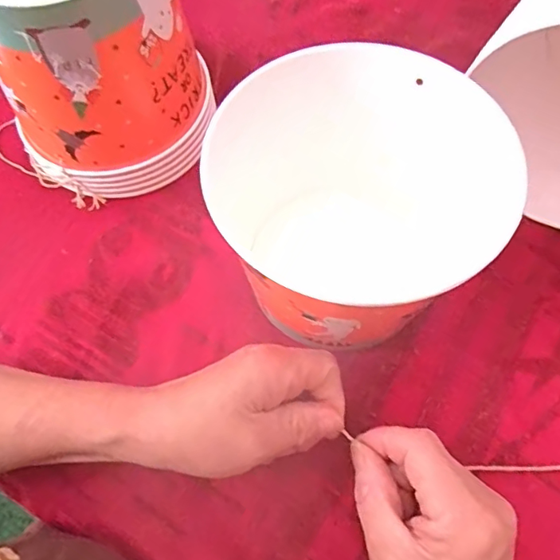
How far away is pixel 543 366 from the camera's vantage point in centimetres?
34.6

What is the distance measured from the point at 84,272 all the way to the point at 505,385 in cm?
31.4

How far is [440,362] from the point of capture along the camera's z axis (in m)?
0.352

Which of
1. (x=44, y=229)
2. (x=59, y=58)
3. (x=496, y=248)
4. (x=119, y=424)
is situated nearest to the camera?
(x=496, y=248)

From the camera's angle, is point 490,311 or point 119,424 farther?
point 490,311

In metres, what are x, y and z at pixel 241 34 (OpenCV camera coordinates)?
(-0.039, -0.247, 0.496)

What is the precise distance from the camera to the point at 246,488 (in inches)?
12.66

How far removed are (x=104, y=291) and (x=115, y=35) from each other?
0.587 feet

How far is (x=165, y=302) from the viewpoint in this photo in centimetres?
37.3

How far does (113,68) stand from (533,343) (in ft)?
1.101

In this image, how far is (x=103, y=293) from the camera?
374 millimetres

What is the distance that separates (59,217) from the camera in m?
0.403

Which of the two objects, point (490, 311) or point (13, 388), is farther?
point (490, 311)

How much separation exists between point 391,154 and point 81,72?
200 millimetres

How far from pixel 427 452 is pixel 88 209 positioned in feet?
1.024

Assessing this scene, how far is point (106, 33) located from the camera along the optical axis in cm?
29.4

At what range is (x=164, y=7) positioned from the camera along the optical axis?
1.056 feet

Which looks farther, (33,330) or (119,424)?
(33,330)

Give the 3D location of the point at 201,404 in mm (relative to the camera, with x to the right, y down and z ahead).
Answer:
(-41, 64, 259)

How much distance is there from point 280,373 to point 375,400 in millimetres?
104

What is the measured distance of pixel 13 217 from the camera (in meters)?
0.404

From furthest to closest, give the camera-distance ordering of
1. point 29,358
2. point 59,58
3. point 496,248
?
1. point 29,358
2. point 59,58
3. point 496,248

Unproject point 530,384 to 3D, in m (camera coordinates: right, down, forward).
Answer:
(0.165, 0.069, 0.342)
